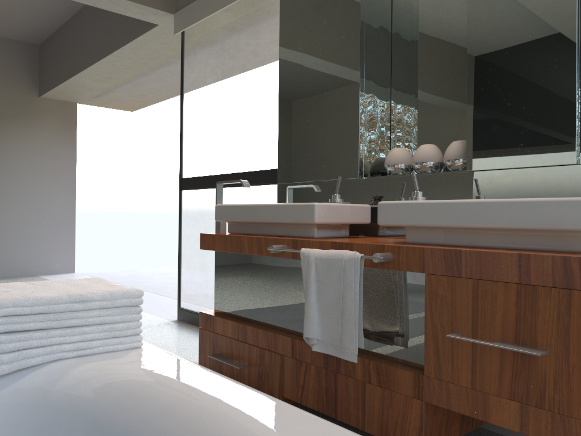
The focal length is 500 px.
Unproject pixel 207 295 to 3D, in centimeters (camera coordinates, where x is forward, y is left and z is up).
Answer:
(896, 147, -147)

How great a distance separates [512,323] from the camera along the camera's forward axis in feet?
4.47

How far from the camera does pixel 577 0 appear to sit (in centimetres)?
167

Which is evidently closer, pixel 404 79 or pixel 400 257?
pixel 400 257

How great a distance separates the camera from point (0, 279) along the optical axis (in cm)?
613

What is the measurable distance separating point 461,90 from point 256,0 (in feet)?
22.0

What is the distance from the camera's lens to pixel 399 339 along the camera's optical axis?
1700 mm

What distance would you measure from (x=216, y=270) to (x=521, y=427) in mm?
1589

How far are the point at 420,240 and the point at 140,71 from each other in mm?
4413

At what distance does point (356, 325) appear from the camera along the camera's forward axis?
166 centimetres

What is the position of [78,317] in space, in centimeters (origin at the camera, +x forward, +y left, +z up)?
(103, 43, -21)

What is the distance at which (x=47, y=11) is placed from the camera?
5477mm

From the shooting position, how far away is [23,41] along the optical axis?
254 inches

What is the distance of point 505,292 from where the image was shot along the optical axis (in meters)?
1.38

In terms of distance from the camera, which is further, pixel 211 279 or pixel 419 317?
pixel 211 279

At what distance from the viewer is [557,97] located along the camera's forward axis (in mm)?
1708

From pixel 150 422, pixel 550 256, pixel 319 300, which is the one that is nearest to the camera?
pixel 150 422

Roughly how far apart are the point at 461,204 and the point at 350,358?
2.03 feet

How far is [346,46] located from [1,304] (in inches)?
77.5

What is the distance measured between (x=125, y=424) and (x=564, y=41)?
1.74 meters

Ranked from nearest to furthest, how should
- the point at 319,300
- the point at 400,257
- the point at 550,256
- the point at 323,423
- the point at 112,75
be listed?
the point at 323,423
the point at 550,256
the point at 400,257
the point at 319,300
the point at 112,75

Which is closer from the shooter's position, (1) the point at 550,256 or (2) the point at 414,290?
(1) the point at 550,256

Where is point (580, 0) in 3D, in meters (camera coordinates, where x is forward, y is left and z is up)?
(1.68, -0.96, 0.71)
